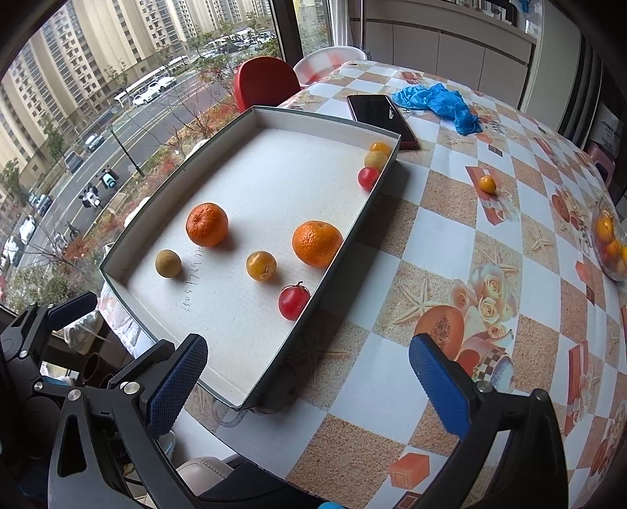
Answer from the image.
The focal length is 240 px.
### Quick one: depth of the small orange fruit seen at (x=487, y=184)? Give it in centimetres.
Around 20.1 cm.

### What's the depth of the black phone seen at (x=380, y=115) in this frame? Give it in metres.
The depth is 0.288 m.

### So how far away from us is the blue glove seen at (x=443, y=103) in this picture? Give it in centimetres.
Estimated at 27.4 cm.

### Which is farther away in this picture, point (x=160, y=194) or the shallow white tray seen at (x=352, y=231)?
I think point (x=160, y=194).

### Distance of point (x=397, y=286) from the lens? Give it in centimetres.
Maybe 18.0 cm.

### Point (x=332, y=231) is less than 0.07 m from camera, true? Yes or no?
no

